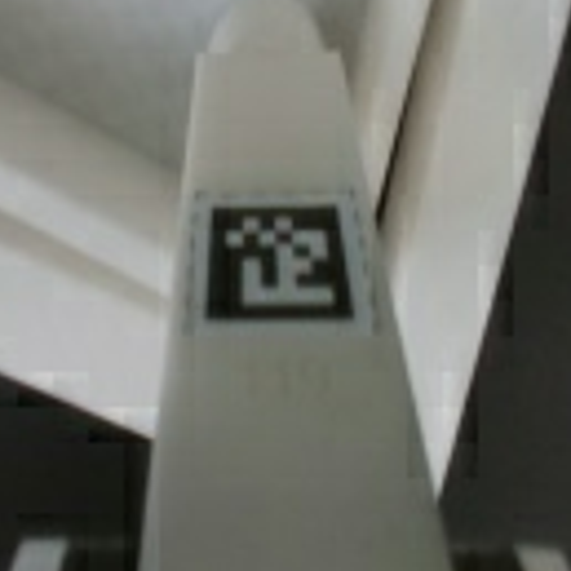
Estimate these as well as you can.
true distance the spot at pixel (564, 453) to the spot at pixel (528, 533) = 0.02 m.
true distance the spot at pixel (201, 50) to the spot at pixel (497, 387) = 0.10 m.
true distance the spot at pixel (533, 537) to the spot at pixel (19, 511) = 0.16 m.
